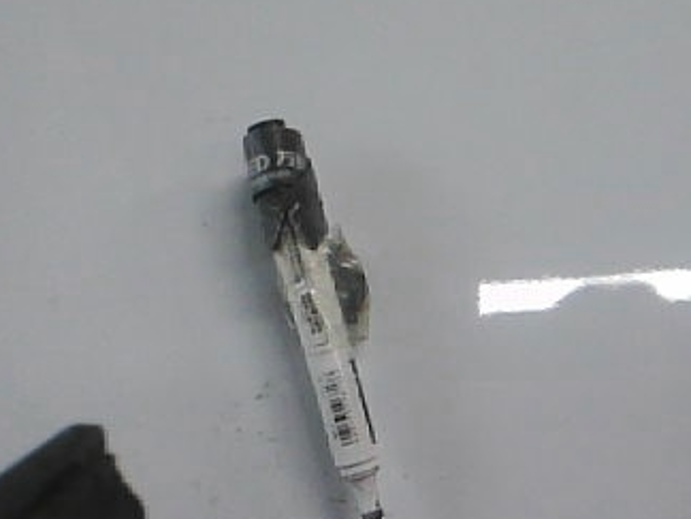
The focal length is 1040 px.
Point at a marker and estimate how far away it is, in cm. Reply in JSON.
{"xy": [325, 289], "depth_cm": 33.7}
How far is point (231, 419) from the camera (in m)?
0.356
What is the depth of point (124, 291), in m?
0.361
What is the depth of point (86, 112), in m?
0.367
